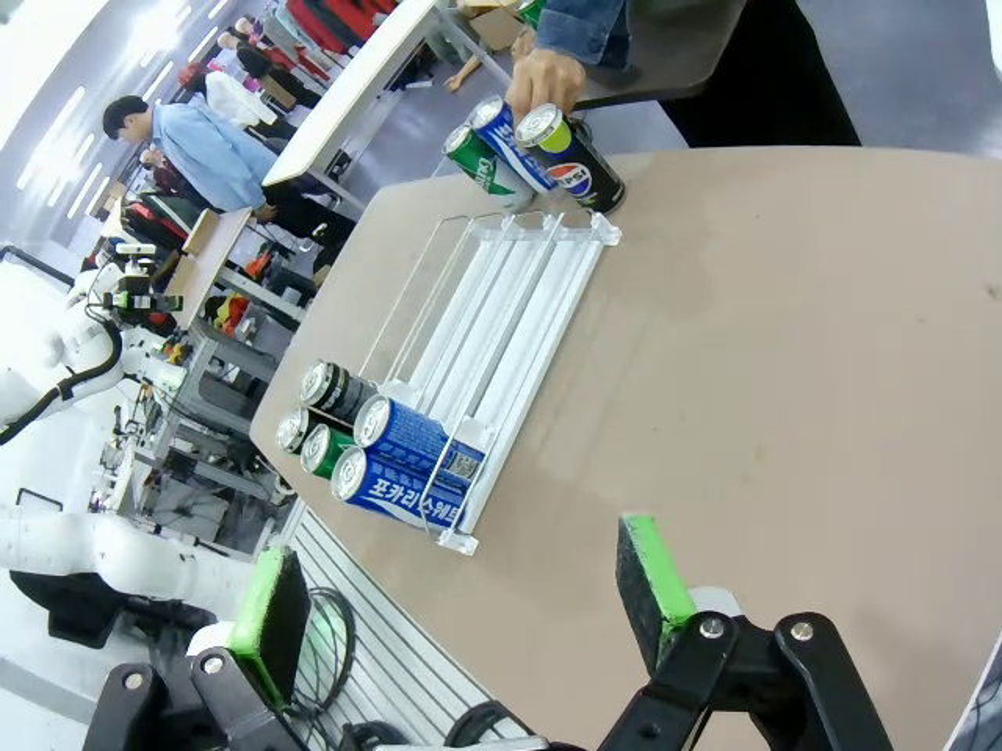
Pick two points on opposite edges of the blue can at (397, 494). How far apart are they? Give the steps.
Physical size ~ 4.8 cm
Opposite edges: (389, 515), (408, 468)
Apparent size = sqrt((408 - 389)**2 + (515 - 468)**2) = 51 px
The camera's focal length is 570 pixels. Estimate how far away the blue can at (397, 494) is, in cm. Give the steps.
Distance = focal length * physical size / apparent size = 570 * 4.8 / 51 = 53.6 cm
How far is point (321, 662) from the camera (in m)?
0.86
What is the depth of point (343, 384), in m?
0.62
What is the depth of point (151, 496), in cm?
295.6
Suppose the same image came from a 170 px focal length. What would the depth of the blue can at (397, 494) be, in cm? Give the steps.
Distance = focal length * physical size / apparent size = 170 * 4.8 / 51 = 16.0 cm
